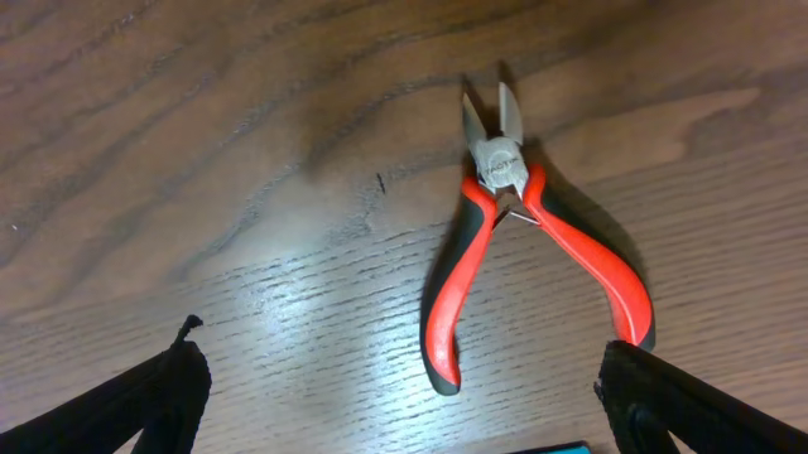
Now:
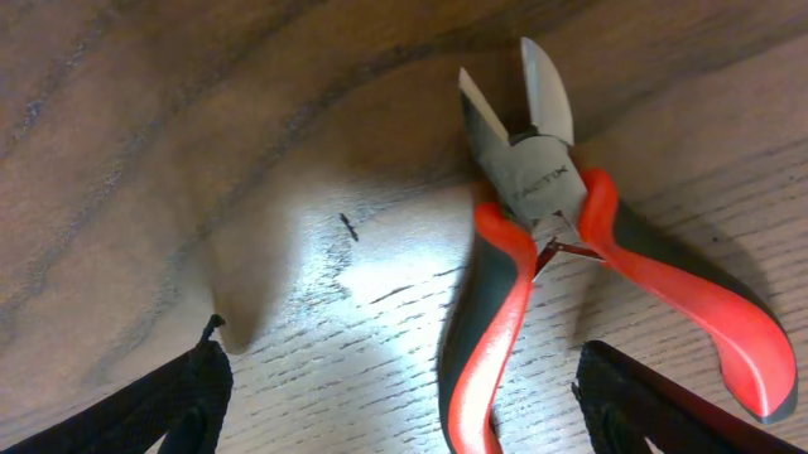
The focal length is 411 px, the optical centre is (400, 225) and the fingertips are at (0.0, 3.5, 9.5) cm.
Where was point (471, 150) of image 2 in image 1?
[464, 142]
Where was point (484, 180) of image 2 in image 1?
[470, 162]
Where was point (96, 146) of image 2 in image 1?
[235, 108]
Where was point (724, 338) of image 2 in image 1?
[618, 299]
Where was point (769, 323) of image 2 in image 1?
[644, 291]
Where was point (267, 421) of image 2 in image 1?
[291, 328]
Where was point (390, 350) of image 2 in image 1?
[391, 279]
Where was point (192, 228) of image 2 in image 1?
[279, 171]
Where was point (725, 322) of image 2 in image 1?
[618, 286]
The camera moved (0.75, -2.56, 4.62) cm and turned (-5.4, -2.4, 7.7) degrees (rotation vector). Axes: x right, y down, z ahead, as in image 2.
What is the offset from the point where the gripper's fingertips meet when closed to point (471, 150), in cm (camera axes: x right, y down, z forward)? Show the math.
Match in image 1: (464, 142)
Lens distortion: small
Corrected for the turn = (464, 142) rotated by (5.4, 2.4, -7.7) degrees = (469, 91)
Shift in y = 91 - 150 = -59 px
Pixels from centre = 91 - 225 = -134 px
Depth = (focal length · move down - pixels from centre · move ahead) / shift = (411 · (-2.56) - (-134) · 4.62) / (-59) = (-1052.16 - (-619.08)) / (-59) = -433.08 / (-59) = 7.3 cm
Right of the camera = (x - centre x) · depth / focal length = (471 - 400) · 7.3 / 411 = 1.3 cm
Down from the camera = (y - centre y) · depth / focal length = (150 - 225) · 7.3 / 411 = -1.3 cm
From the fingertips = (right, down, depth) - fingertips = (1.3, -1.3, 7.3) - (0.0, 3.5, 9.5) = (1.3, -4.8, -2.2) cm
Would the fingertips close on that exact spot? no
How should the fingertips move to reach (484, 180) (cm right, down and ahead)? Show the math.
Match in image 1: (470, 162)
Lens distortion: small
Corrected for the turn = (470, 162) rotated by (5.4, 2.4, -7.7) degrees = (477, 111)
Shift in y = 111 - 180 = -69 px
Pixels from centre = 111 - 225 = -114 px
Depth = (focal length · move down - pixels from centre · move ahead) / shift = (411 · (-2.56) - (-114) · 4.62) / (-69) = (-1052.16 - (-526.68)) / (-69) = -525.48 / (-69) = 7.6 cm
Right of the camera = (x - centre x) · depth / focal length = (484 - 400) · 7.6 / 411 = 1.6 cm
Down from the camera = (y - centre y) · depth / focal length = (180 - 225) · 7.6 / 411 = -0.8 cm
From the fingertips = (right, down, depth) - fingertips = (1.6, -0.8, 7.6) - (0.0, 3.5, 9.5) = (1.6, -4.3, -1.9) cm
Would the fingertips close on that exact spot? no
